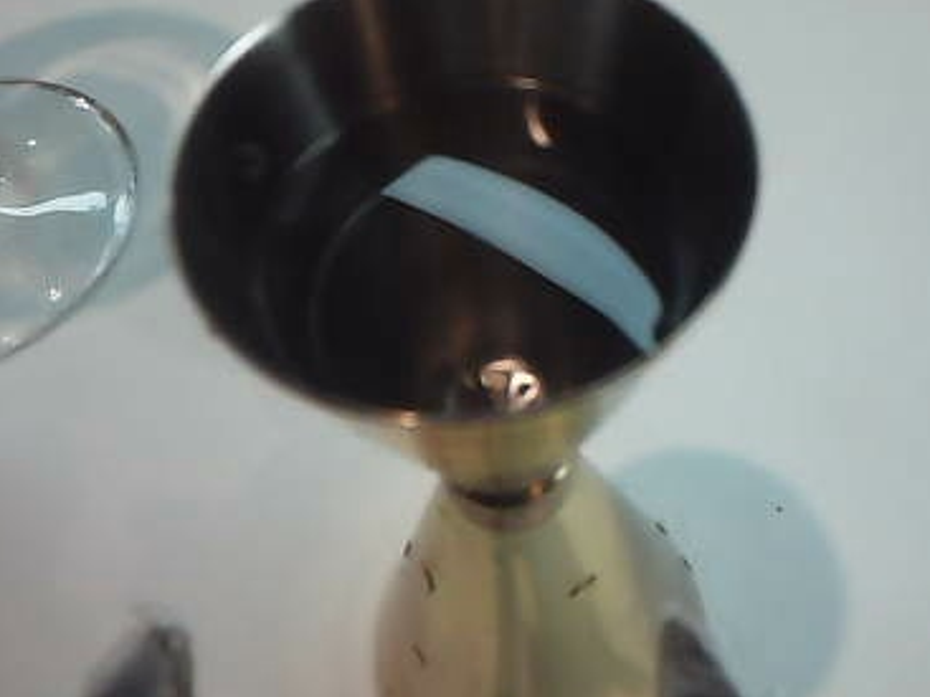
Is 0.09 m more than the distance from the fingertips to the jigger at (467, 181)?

Yes

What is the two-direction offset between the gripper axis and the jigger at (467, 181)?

0.002 m right, 0.026 m up

